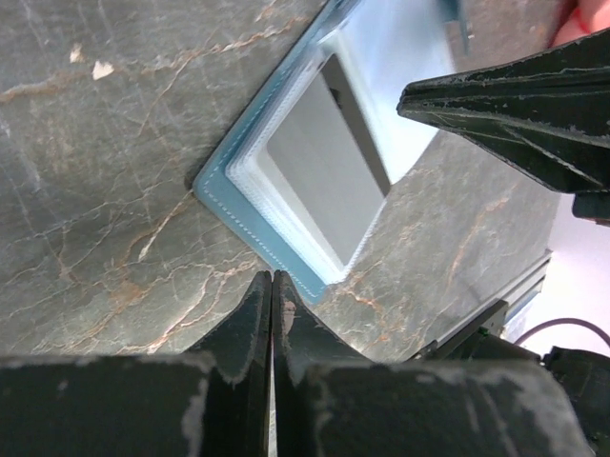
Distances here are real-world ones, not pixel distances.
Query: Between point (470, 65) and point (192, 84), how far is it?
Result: 21.6 cm or so.
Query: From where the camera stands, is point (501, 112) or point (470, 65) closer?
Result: Point (501, 112) is closer.
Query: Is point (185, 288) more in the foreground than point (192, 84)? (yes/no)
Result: No
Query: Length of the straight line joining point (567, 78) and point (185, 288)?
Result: About 14.8 cm.
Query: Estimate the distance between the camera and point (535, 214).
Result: 51.9 cm, roughly.
